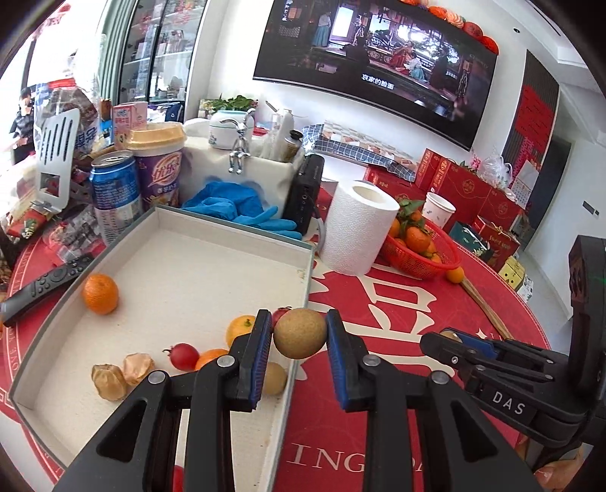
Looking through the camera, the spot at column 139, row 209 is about 22.6cm away.
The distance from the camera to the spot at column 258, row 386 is 7.1cm.
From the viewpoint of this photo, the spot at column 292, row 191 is 29.0cm away.
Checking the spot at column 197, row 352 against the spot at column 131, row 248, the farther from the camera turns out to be the spot at column 131, row 248.
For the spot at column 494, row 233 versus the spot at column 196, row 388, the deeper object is the spot at column 494, row 233.
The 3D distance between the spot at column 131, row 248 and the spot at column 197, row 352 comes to 15.6cm.
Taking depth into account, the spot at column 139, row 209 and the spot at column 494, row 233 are 176.4cm apart.
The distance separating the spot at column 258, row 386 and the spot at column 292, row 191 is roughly 25.5cm.
